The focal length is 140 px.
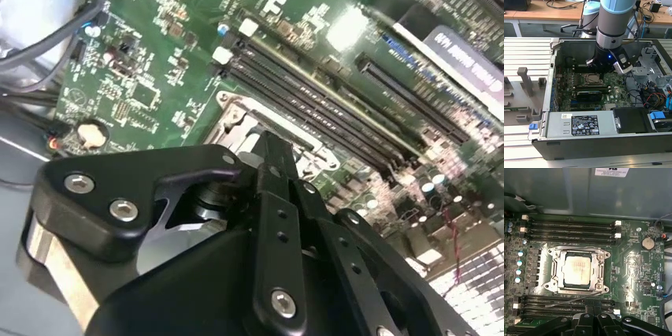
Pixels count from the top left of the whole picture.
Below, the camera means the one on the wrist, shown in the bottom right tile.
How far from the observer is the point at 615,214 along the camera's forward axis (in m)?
0.230

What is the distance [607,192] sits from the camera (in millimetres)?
166

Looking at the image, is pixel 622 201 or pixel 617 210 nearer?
pixel 622 201

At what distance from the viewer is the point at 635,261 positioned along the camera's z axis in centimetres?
23.3

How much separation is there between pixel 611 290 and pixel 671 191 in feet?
0.518

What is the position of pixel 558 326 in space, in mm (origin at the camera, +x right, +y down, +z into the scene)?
(-21, 53, 96)

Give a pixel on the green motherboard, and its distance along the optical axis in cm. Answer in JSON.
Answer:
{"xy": [633, 266], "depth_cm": 23.2}

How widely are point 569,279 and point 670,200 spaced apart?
0.574 feet

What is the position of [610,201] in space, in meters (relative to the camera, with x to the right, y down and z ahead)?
(0.030, -0.068, 0.189)

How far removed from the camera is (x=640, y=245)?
0.236 metres

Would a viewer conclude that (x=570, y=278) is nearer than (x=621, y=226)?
Yes

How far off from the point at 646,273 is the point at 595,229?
0.363ft

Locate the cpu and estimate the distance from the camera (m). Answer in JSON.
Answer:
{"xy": [578, 271], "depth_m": 0.218}

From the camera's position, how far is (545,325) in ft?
0.309

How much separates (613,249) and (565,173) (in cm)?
13.8

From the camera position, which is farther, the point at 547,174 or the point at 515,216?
the point at 515,216

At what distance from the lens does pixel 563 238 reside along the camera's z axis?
0.760 ft

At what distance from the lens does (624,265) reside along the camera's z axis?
231mm

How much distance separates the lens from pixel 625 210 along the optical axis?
214 mm
